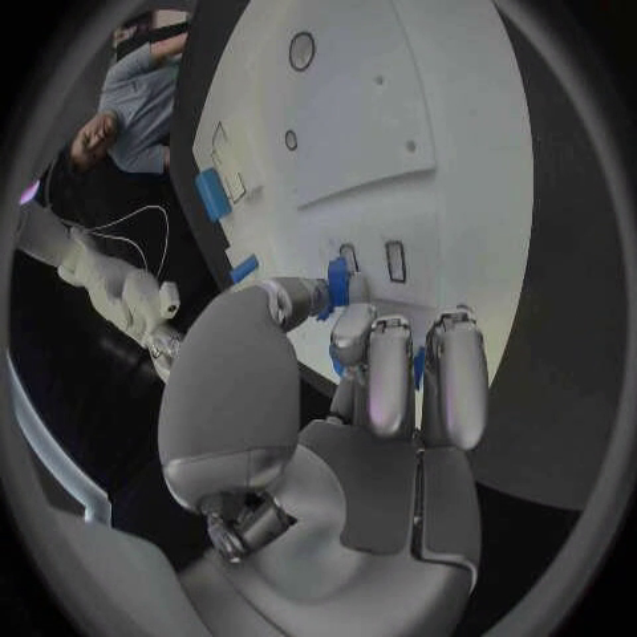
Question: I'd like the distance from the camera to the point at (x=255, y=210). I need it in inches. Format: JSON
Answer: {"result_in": 7.3}

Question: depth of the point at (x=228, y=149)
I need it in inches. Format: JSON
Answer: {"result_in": 5.3}

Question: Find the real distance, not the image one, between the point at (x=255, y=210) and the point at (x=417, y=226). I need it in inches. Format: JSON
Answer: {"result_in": 6.8}

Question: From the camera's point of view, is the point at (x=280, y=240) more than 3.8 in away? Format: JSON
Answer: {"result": true}

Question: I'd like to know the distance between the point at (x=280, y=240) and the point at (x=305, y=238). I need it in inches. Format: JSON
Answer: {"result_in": 1.6}

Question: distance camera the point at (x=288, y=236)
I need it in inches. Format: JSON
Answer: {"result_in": 6.7}

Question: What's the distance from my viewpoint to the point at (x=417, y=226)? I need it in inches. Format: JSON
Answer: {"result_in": 3.4}

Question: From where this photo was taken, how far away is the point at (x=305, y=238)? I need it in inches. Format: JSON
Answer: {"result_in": 6.1}

